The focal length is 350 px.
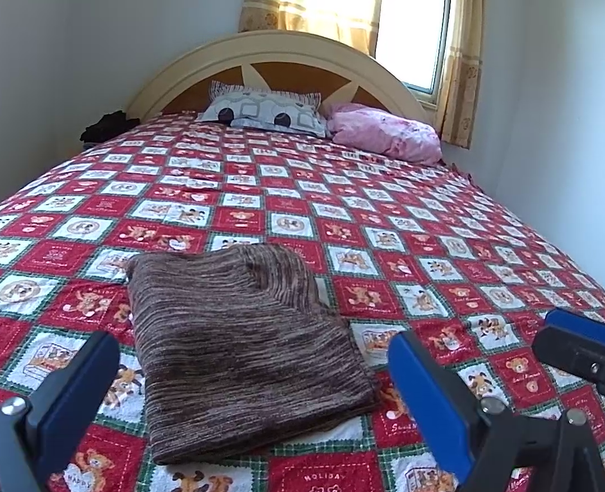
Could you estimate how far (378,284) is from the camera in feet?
1.673

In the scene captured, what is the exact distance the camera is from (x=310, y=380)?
0.293m

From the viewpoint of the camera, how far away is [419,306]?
479 mm

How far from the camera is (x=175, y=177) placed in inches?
30.61

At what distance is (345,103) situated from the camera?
1.836 meters

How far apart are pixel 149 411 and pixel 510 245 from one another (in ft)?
3.009

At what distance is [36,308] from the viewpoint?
290mm

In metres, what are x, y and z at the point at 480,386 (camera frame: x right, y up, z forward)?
(0.212, -0.160, 0.335)

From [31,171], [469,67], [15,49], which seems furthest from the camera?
[469,67]

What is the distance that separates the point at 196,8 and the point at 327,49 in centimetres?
79.6

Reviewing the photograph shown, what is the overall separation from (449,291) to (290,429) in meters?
0.389

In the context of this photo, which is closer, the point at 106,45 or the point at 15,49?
the point at 15,49

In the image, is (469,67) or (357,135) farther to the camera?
(469,67)

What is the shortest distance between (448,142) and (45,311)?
86.76 inches

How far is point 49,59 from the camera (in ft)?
4.348

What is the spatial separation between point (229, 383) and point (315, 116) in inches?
62.06

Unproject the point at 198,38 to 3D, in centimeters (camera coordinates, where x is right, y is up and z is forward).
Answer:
(-55.5, 119.1, 163.4)

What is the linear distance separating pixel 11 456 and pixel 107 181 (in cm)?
73.3

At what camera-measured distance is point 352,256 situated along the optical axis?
0.573 metres

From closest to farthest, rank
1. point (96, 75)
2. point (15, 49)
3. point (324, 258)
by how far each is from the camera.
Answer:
point (324, 258)
point (15, 49)
point (96, 75)

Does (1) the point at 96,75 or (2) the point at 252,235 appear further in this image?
(1) the point at 96,75

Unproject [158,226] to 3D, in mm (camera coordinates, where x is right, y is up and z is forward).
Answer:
(-237, 32, 531)

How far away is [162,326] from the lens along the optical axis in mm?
265
